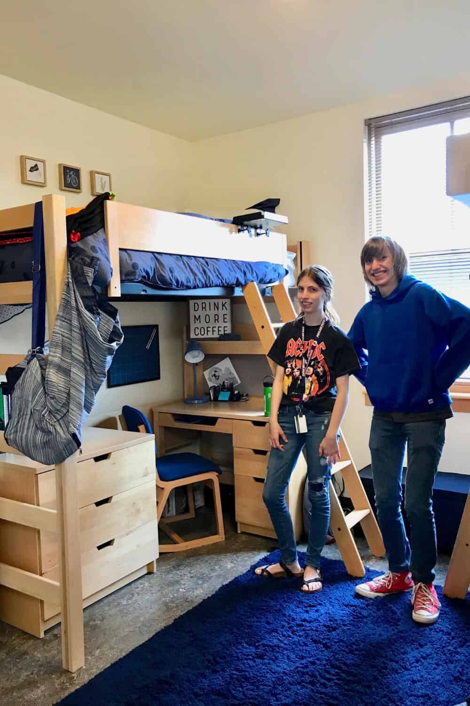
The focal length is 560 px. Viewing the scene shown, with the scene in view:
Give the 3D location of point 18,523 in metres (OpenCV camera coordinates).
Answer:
(-0.85, 0.66, 2.19)

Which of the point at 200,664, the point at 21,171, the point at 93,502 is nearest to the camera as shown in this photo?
the point at 200,664

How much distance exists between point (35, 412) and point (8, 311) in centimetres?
92

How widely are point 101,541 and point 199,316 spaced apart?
173 cm

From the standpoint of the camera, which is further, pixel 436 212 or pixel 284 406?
pixel 436 212

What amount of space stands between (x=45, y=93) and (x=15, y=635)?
8.50ft

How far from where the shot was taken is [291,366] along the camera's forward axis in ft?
8.05

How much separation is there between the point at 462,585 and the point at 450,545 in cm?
47

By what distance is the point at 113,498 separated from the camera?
8.03ft

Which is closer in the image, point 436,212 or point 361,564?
point 361,564

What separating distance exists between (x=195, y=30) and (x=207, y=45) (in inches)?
5.4

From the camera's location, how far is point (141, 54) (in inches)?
103

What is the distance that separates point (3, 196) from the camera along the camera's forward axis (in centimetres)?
277

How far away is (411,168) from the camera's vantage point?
3.23m

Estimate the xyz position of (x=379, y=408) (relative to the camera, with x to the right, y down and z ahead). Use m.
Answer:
(0.58, 0.22, 2.26)

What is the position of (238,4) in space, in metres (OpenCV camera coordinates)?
(0.01, -1.37, 2.22)

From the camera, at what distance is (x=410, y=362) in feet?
6.98

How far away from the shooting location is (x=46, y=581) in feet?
6.66

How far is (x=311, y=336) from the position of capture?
7.95 ft

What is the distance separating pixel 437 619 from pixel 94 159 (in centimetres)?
288

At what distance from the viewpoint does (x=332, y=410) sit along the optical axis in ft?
7.89

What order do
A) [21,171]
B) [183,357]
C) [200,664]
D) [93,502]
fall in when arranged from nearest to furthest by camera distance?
[200,664], [93,502], [21,171], [183,357]

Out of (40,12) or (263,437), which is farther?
(263,437)
